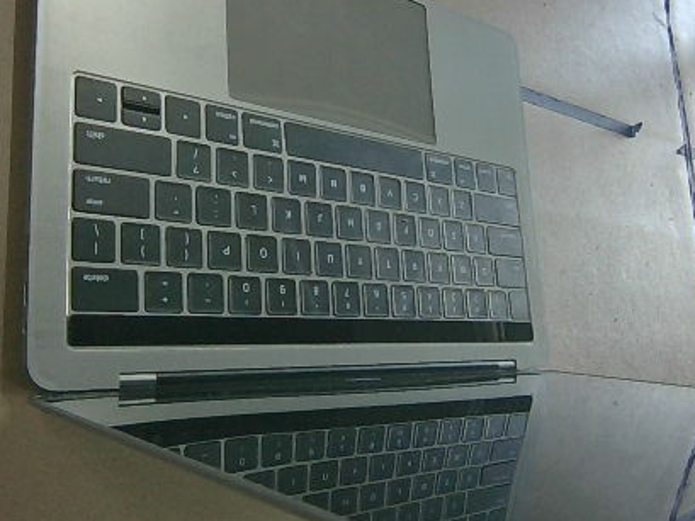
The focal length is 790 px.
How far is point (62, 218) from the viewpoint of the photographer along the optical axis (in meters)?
0.288

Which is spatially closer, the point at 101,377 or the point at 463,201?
the point at 101,377

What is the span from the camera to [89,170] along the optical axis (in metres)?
0.298

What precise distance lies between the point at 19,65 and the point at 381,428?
18.8 cm

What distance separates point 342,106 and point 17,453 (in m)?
0.215

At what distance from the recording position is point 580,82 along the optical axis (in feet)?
1.857

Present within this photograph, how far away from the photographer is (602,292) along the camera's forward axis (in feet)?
1.770

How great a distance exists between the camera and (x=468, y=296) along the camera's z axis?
1.413 feet

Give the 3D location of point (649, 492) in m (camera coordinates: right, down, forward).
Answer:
(0.074, 0.057, 0.197)

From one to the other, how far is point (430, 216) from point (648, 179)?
0.886 ft

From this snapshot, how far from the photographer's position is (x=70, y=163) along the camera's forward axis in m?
0.294

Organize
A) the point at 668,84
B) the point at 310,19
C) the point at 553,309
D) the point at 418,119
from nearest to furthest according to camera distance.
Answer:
the point at 310,19
the point at 418,119
the point at 553,309
the point at 668,84

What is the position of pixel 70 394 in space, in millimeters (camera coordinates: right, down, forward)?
(-98, 47, 283)

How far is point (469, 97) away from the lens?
46.2cm

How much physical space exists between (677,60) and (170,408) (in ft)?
1.898

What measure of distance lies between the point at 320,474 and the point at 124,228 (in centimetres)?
14.4

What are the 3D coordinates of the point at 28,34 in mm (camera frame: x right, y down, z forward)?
(-121, -86, 297)

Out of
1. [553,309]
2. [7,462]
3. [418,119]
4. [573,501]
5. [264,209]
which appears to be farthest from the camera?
[553,309]

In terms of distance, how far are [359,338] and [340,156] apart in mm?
89

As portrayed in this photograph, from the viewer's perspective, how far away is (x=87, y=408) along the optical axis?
0.905ft

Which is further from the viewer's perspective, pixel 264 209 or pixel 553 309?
pixel 553 309

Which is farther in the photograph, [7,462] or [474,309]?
[474,309]

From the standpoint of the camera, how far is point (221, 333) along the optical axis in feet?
1.067
